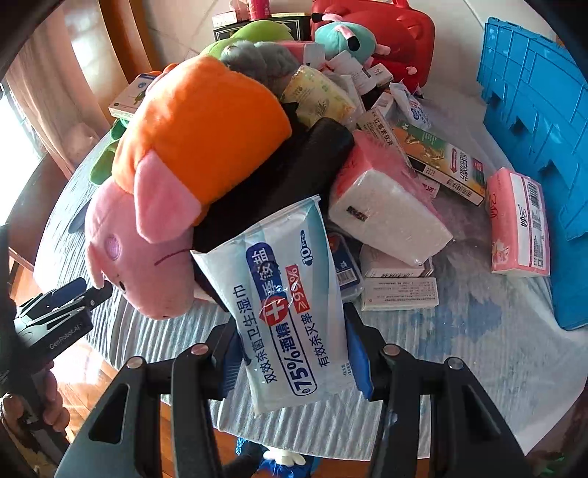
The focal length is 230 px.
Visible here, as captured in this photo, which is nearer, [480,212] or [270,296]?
[270,296]

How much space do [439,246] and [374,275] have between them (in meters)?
0.062

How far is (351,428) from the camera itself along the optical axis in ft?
0.445

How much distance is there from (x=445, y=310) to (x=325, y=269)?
15.9 cm

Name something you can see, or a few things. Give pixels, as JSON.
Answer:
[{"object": "red case", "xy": [386, 33]}, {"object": "blue container", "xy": [543, 146]}]

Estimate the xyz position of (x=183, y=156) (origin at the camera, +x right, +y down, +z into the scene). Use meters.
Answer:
(-0.058, -0.050, 0.105)

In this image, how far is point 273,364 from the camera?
0.322 ft

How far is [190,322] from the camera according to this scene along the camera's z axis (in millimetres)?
188

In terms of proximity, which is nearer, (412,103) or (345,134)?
(345,134)

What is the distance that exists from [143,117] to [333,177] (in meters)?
0.137

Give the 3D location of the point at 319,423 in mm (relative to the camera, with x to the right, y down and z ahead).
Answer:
(22, 139, 141)

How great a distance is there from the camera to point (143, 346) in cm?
17.4

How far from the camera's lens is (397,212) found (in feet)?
0.431

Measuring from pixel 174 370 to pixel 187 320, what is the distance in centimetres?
14.1

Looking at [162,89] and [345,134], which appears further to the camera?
[345,134]

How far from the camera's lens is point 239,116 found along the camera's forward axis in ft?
0.360

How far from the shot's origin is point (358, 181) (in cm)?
12.4

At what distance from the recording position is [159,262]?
12.5 cm
